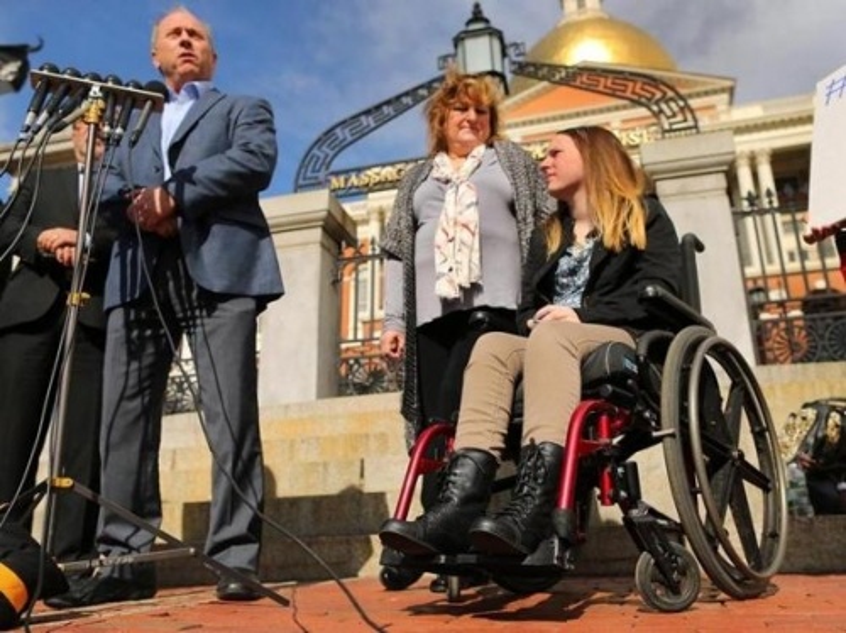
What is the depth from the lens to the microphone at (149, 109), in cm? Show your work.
Opposite edges: (149, 80), (133, 145)
Physical size across the line of sight ≈ 19.1 cm
Apparent size = √((149 − 133)² + (145 − 80)²) = 67 px
Focal length ≈ 790 px
Depth = focal length × physical size / apparent size = 790 × 19.1 / 67 = 225.2 cm
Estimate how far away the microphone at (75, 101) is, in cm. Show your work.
Opposite edges: (89, 72), (58, 130)
Physical size across the line of sight ≈ 18.1 cm
Apparent size = √((89 − 58)² + (130 − 72)²) = 66 px
Depth = focal length × physical size / apparent size = 790 × 18.1 / 66 = 216.7 cm
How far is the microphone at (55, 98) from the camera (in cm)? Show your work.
Opposite edges: (48, 64), (34, 135)
Physical size across the line of sight ≈ 19.6 cm
Apparent size = √((48 − 34)² + (135 − 64)²) = 72 px
Depth = focal length × physical size / apparent size = 790 × 19.6 / 72 = 215.1 cm
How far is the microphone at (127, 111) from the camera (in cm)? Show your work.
Opposite edges: (136, 80), (112, 143)
Physical size across the line of sight ≈ 18.9 cm
Apparent size = √((136 − 112)² + (143 − 80)²) = 67 px
Depth = focal length × physical size / apparent size = 790 × 18.9 / 67 = 222.9 cm
